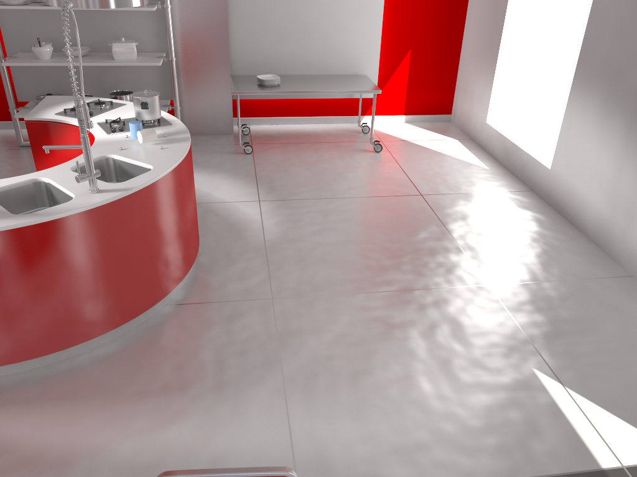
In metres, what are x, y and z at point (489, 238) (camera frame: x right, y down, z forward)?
(1.37, 0.00, 4.42)

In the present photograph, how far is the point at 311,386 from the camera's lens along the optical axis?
9.61 ft

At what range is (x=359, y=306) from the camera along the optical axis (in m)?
3.57

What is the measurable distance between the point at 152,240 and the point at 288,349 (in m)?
1.01

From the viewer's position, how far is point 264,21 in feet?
19.6

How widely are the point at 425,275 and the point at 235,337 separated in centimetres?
145

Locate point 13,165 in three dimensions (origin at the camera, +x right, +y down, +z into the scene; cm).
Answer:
(-301, -72, 545)

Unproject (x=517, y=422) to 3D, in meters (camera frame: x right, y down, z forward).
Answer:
(0.99, 0.92, 2.76)

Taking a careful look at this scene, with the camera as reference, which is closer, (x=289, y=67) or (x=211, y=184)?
(x=211, y=184)

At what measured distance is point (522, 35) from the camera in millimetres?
5756

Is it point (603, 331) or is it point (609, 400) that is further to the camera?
point (603, 331)

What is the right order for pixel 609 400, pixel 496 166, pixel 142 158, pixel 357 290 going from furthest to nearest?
pixel 496 166, pixel 357 290, pixel 142 158, pixel 609 400

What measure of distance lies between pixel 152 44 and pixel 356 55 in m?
2.25

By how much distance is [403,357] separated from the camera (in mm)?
3151

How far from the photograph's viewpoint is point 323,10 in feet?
19.7

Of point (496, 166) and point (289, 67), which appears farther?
point (289, 67)

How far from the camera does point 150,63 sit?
5.46 metres

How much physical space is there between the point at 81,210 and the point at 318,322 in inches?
59.5

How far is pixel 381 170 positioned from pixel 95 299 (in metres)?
3.38

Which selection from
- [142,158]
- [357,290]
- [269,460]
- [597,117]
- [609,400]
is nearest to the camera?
[269,460]

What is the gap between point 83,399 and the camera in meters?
2.80

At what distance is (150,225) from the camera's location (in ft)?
10.3

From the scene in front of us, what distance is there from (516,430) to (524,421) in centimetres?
8
